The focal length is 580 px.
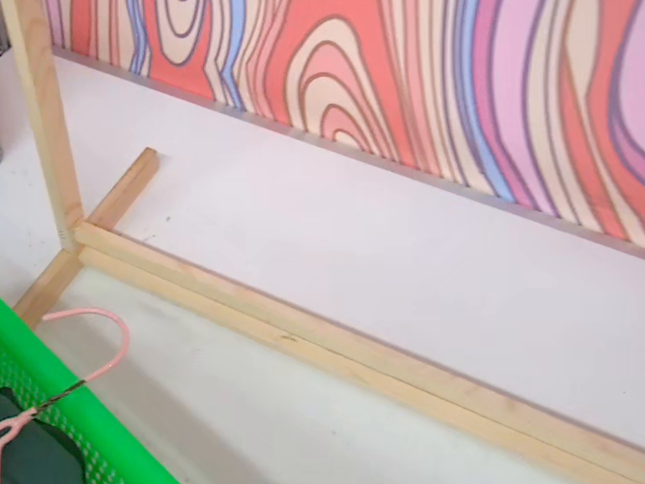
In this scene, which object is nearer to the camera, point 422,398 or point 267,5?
point 422,398

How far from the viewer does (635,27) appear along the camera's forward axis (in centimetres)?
53.8

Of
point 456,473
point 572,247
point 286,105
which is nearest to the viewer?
point 456,473

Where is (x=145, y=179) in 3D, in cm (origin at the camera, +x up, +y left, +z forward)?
(5.8, 17.7, 56.0)

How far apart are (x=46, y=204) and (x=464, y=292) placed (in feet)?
1.281

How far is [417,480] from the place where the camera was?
415 millimetres

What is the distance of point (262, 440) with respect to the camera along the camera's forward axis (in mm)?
412

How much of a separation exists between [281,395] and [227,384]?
4.1 cm

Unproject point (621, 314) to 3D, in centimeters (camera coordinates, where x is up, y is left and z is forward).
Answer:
(-5.9, -22.8, 54.7)

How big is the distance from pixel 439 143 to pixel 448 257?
13.0 cm

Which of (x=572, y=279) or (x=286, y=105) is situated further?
(x=286, y=105)

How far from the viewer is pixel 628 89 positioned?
0.564 m

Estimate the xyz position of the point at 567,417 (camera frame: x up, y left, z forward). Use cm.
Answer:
(-12.1, -16.7, 46.9)

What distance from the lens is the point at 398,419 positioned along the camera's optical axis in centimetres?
44.4

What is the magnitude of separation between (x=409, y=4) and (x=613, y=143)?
20.5 cm

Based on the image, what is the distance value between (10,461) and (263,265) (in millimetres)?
293

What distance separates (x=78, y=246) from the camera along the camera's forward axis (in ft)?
1.530

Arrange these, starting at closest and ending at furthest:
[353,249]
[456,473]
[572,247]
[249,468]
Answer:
[249,468]
[456,473]
[353,249]
[572,247]

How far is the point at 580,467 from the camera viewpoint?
1.388 ft

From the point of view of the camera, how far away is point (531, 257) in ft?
1.894

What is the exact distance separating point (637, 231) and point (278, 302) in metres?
0.356

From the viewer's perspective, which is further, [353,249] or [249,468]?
[353,249]

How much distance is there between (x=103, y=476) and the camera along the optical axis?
0.297 meters
